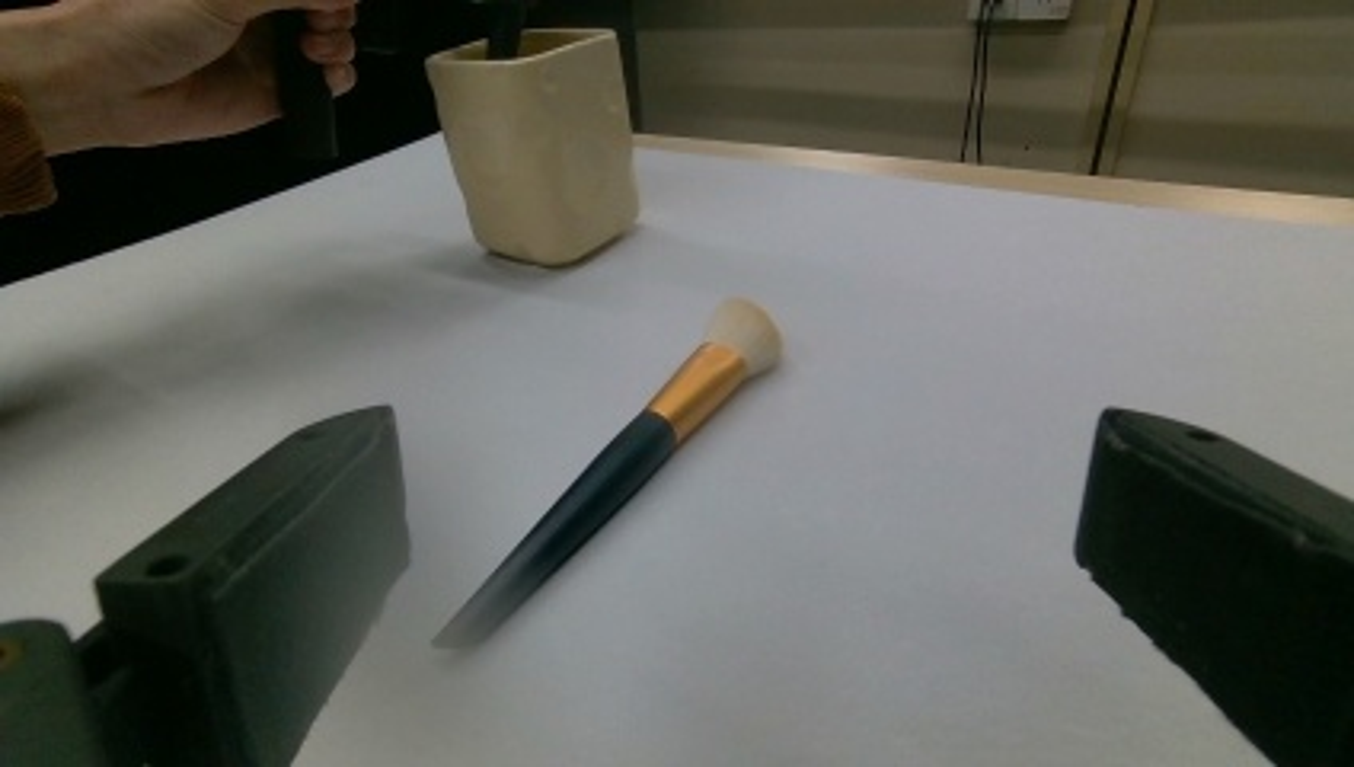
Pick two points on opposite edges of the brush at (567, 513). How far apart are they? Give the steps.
True span ≈ 16.3 cm
Edge pixels: (437, 645), (764, 317)
Apparent span = sqrt((764 - 437)^2 + (645 - 317)^2) = 463 px
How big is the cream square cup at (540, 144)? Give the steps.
True span ≈ 10.5 cm
Edge pixels: (521, 52), (565, 262)
Apparent span = sqrt((565 - 521)^2 + (262 - 52)^2) = 215 px
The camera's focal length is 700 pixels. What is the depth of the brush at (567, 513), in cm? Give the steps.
Depth = focal length * true span / apparent span = 700 * 16.3 / 463 = 24.6 cm
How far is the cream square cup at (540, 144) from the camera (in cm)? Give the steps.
Depth = focal length * true span / apparent span = 700 * 10.5 / 215 = 34.2 cm
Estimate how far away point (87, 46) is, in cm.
28.0
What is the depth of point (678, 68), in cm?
166.5
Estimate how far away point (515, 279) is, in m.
0.380
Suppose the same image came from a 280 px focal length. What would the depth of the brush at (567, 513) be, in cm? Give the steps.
Depth = focal length * true span / apparent span = 280 * 16.3 / 463 = 9.9 cm
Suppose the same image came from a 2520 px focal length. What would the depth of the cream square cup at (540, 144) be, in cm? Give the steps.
Depth = focal length * true span / apparent span = 2520 * 10.5 / 215 = 123.1 cm
